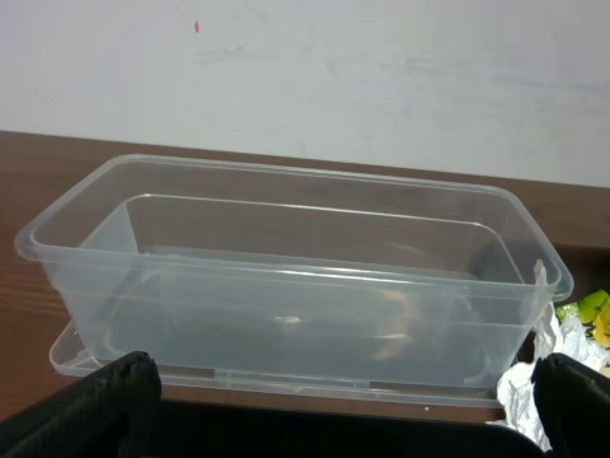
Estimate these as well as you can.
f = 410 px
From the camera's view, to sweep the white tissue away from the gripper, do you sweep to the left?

no

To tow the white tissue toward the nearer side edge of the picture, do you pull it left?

no

